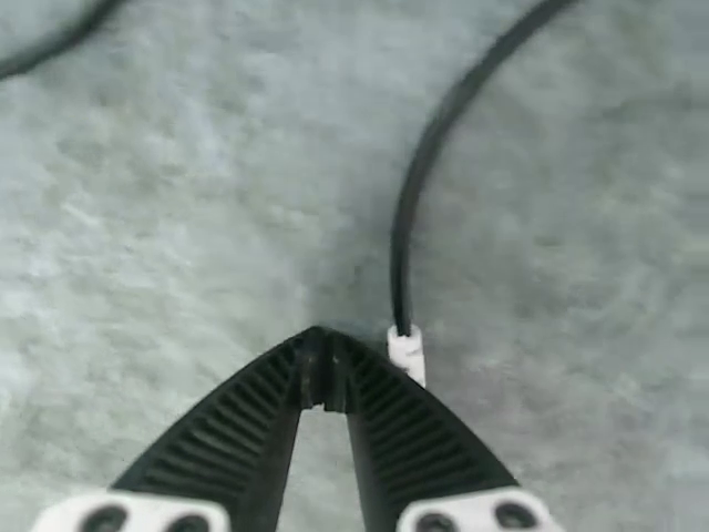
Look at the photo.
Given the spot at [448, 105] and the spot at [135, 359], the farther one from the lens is the spot at [135, 359].
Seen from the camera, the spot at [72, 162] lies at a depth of 10 cm.
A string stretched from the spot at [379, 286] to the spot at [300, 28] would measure 5 cm.
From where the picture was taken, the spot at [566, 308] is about 11 cm away.
